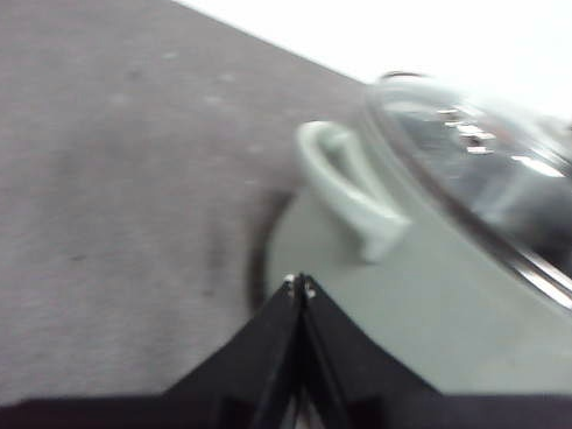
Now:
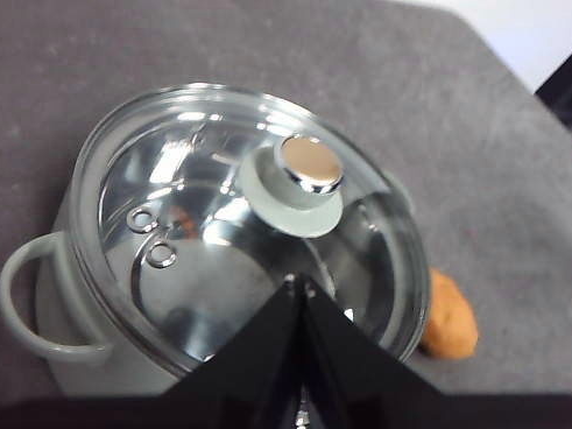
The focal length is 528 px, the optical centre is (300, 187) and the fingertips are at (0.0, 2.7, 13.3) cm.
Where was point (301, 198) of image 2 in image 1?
out of view
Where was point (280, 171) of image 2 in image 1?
out of view
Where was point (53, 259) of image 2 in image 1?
[337, 149]
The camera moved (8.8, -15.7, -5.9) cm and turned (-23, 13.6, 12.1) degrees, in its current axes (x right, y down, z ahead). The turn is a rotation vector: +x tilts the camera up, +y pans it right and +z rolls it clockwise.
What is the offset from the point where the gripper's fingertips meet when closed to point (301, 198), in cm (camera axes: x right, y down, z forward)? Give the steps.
Same point in image 1: out of view, so can't triangulate
Depth ≈ 30.7 cm
Right of the camera = (x − centre x) × depth ÷ focal length = (301 − 300) × 30.7 ÷ 528 = 0.1 cm
Down from the camera = (y − centre y) × depth ÷ focal length = (198 − 187) × 30.7 ÷ 528 = 0.6 cm
From the fingertips = (right, down, depth) − fingertips = (0.1, 0.6, 30.7) − (0.0, 2.7, 13.3) = (0.1, -2.1, 17.4) cm
Between the fingers? no
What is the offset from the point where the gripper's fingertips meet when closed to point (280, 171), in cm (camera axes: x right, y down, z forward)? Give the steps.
Same point in image 1: out of view, so can't triangulate
Depth ≈ 29.8 cm
Right of the camera = (x − centre x) × depth ÷ focal length = (280 − 300) × 29.8 ÷ 528 = -1.1 cm
Down from the camera = (y − centre y) × depth ÷ focal length = (171 − 187) × 29.8 ÷ 528 = -0.9 cm
From the fingertips = (right, down, depth) − fingertips = (-1.1, -0.9, 29.8) − (0.0, 2.7, 13.3) = (-1.1, -3.6, 16.5) cm
Between the fingers? no
